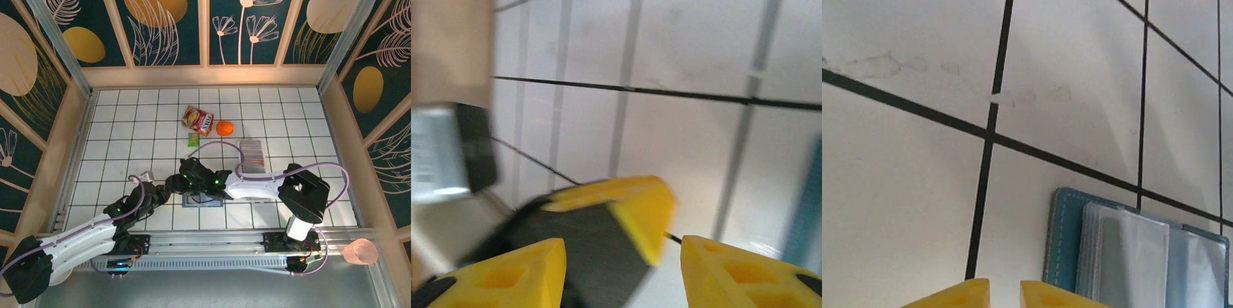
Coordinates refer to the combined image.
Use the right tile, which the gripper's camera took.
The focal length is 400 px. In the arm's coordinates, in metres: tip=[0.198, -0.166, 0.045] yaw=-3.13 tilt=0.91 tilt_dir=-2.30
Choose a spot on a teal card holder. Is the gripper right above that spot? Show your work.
Teal card holder: at (1065, 230)
Spot straight below the gripper: (920, 280)
Error right in the picture ≈ 0.062 m
Error up in the picture ≈ 0.014 m
Picture right, in the arm's axes = (cos(yaw), sin(yaw)) = (cos(-3.13), sin(-3.13)) = (-1.000, -0.012)
Picture up, in the arm's axes = (-sin(yaw), cos(yaw)) = (0.012, -1.000)
Move = error right * picture right + error up * picture up = 0.062 * (-1.000, -0.012) + 0.014 * (0.012, -1.000) = (-0.062, -0.015) m
Goal = tip + move = (0.198, -0.166) + (-0.062, -0.015) = (0.136, -0.181) m
Length of the move = sqrt((-0.062)^2 + (-0.015)^2) = 0.064 m
Lined up (within 0.02 m)? 0.064 >= 0.02, so no
